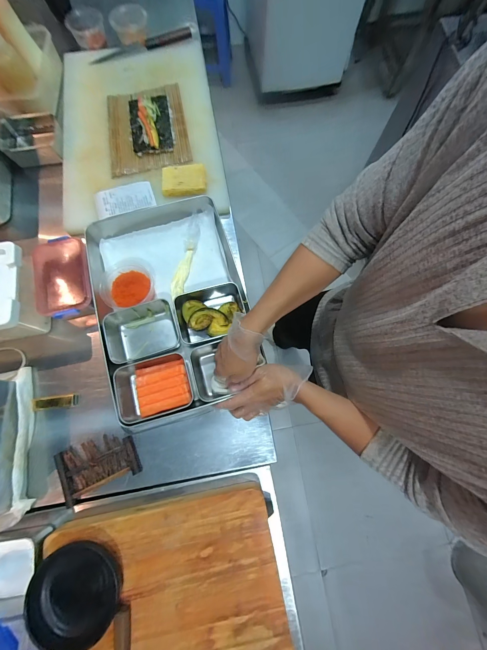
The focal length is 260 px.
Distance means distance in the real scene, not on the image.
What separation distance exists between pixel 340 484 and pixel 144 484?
1101 millimetres

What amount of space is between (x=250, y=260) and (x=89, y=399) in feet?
3.928

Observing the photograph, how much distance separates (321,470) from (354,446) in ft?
3.397

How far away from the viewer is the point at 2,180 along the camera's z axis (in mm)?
619

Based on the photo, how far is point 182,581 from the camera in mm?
432

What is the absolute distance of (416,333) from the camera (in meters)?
0.257

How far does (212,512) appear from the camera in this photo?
453mm

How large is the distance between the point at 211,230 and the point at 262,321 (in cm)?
32.2

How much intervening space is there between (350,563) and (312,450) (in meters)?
0.480

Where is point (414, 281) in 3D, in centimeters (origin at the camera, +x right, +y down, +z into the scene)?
(16.4, -4.1, 25.2)

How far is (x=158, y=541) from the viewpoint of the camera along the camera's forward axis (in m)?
0.443

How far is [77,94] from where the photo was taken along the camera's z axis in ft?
2.361

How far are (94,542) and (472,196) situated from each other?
665 millimetres

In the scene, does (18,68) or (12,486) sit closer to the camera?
(12,486)

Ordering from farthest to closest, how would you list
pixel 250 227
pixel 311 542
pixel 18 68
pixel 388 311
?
1. pixel 250 227
2. pixel 311 542
3. pixel 18 68
4. pixel 388 311

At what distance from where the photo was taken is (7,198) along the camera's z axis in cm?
63.4

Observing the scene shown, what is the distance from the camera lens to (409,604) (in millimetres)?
1122

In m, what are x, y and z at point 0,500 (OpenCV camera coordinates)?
(-0.420, 0.302, 0.453)

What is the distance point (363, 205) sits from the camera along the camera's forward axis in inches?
12.64

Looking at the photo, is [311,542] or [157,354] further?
[311,542]

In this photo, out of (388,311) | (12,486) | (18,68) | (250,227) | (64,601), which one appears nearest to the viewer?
(388,311)

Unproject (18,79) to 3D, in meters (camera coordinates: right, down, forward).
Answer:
(-0.539, -0.587, 0.630)

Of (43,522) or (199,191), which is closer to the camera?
(43,522)
